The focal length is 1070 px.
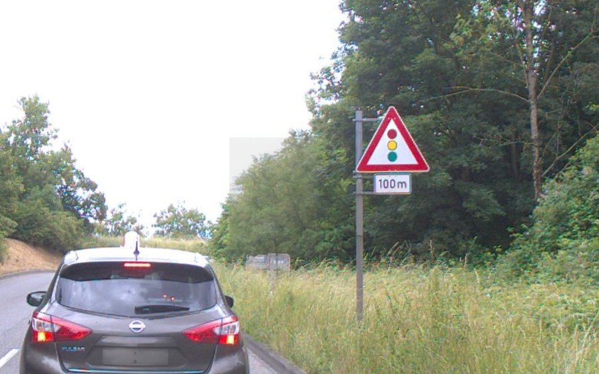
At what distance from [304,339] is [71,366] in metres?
6.56

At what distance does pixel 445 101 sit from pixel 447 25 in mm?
2292

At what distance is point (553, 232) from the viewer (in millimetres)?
24206

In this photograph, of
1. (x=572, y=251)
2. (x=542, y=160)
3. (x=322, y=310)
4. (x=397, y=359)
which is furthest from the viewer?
(x=542, y=160)

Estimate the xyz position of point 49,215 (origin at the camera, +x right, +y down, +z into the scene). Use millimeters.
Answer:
(-17289, 1849, 72678)

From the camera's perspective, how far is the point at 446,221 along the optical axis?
107ft

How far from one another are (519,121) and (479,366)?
84.0ft

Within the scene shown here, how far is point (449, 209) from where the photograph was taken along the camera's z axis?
108ft

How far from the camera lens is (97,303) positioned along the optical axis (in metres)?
7.69

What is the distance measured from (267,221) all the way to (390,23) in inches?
446

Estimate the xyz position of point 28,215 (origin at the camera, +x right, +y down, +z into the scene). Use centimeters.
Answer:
(-1824, 177, 7077)

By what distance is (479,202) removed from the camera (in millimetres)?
31826

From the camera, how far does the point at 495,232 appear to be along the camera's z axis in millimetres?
34587

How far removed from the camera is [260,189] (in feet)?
79.7

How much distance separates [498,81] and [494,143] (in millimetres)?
1740

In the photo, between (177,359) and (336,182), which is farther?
(336,182)

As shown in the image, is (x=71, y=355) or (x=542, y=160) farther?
(x=542, y=160)

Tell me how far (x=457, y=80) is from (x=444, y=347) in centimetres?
2981

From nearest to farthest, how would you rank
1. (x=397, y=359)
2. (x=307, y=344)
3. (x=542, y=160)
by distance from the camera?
(x=397, y=359), (x=307, y=344), (x=542, y=160)

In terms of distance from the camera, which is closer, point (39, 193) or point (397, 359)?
point (397, 359)

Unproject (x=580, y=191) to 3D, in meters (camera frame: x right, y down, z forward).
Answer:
(6.30, 0.12, 25.05)

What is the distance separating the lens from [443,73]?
36.6 m

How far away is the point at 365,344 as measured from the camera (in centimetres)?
1092
